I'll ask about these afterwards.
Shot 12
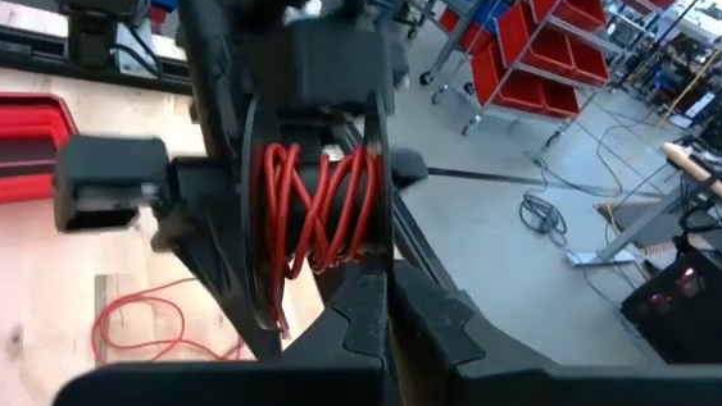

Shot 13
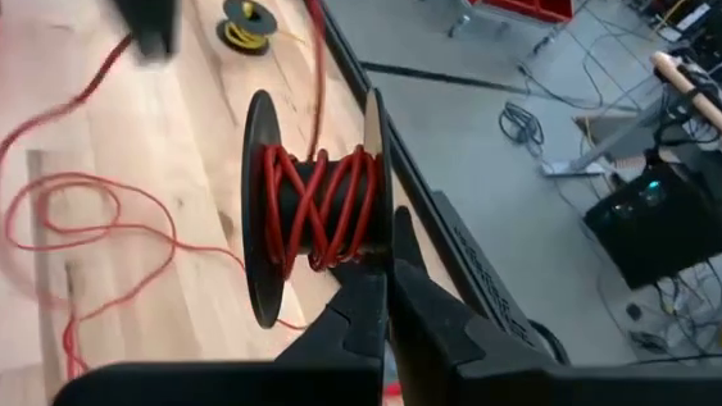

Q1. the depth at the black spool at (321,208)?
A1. About 0.11 metres

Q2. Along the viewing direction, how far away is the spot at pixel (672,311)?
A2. About 2.11 metres

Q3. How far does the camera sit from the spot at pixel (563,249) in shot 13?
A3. About 2.04 metres

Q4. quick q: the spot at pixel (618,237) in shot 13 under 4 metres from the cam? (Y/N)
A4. Y

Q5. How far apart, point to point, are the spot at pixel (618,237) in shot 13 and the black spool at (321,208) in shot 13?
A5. About 2.45 metres

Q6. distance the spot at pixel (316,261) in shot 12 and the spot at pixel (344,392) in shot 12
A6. About 0.09 metres

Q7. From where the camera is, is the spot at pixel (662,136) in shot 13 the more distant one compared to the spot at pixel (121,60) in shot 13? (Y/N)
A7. Y

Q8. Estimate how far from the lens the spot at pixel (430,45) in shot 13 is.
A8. About 2.66 metres

